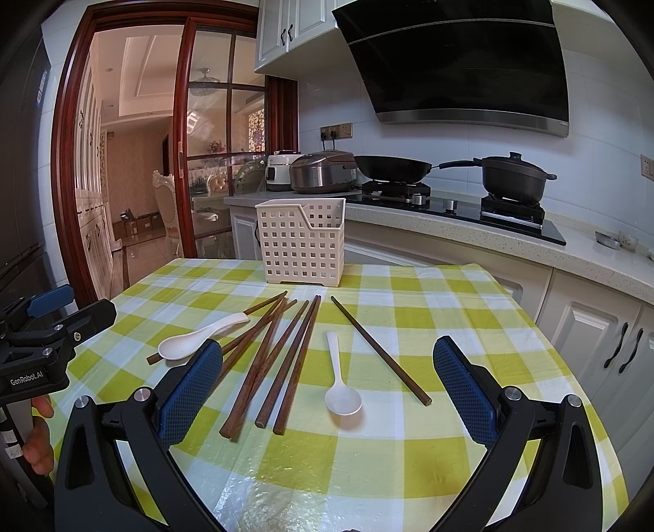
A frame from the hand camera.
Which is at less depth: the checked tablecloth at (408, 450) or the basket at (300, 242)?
The checked tablecloth.
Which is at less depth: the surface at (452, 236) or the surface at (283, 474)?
The surface at (283, 474).
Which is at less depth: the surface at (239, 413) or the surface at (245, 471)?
The surface at (245, 471).
